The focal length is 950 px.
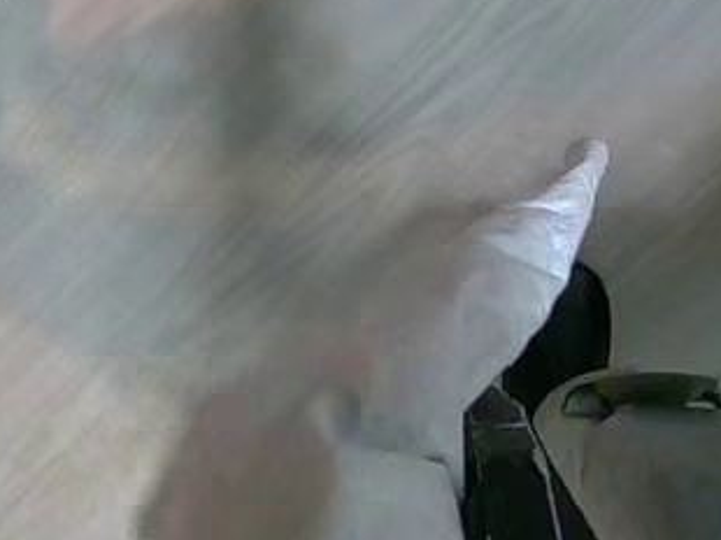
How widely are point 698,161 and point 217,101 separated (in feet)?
1.05

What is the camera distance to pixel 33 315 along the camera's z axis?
663mm

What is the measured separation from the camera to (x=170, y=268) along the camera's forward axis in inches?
25.66

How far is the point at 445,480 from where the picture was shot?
7.0 centimetres

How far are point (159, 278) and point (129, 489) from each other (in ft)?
0.51

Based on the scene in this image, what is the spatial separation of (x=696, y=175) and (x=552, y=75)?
11.4 centimetres

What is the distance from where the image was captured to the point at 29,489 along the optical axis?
2.225 feet

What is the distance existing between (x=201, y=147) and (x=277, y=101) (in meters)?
0.06

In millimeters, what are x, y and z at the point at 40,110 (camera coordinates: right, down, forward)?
(-217, -108, 645)

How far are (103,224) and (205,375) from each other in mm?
126

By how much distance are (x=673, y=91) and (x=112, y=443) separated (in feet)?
1.48

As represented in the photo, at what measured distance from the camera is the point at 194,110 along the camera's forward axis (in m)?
0.64

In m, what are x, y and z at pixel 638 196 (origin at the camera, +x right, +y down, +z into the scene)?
(0.182, -0.048, 0.617)

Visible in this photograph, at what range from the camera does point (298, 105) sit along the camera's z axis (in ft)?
2.07

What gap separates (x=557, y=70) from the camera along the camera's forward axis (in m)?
0.61

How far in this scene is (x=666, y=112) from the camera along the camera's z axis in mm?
609

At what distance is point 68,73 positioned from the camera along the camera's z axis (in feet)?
2.10

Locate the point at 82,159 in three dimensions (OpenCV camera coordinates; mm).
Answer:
(-189, -75, 647)
